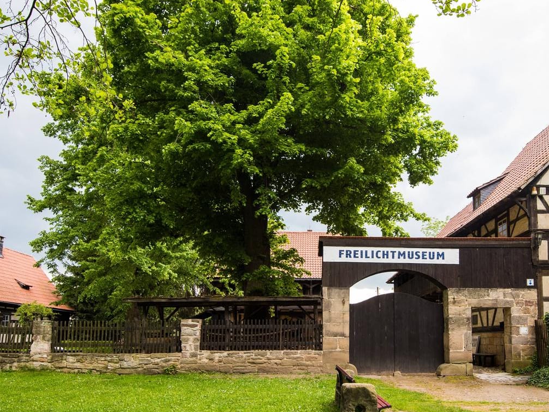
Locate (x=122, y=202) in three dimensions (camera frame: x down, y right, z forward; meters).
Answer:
(-0.12, -4.59, 18.93)

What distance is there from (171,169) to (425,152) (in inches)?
303

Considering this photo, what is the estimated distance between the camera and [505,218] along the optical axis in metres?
21.9

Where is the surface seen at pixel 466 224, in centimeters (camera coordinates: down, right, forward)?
(78, 804, 2492)

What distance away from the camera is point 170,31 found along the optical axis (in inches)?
659

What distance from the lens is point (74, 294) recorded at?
3011cm

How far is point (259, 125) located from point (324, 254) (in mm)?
4204

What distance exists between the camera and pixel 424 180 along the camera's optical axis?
18.8 m

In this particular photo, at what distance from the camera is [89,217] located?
2578 centimetres

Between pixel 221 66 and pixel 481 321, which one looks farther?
pixel 481 321

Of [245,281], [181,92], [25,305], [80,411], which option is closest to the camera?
[80,411]

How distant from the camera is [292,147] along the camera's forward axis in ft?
54.1

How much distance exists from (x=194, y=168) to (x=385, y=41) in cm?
674

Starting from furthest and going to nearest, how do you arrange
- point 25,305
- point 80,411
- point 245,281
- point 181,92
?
1. point 25,305
2. point 245,281
3. point 181,92
4. point 80,411

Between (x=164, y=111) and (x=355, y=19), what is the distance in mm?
6444

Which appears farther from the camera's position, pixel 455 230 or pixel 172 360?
pixel 455 230

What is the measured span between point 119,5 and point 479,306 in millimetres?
12948

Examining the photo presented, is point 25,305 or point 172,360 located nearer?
point 172,360

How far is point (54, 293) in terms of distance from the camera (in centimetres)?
3412

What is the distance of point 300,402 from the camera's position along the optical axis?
11175 millimetres

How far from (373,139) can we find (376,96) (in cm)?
150

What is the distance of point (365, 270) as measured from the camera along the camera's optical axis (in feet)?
57.2

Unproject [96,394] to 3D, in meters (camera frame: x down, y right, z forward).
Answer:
(3.76, -3.52, 12.62)
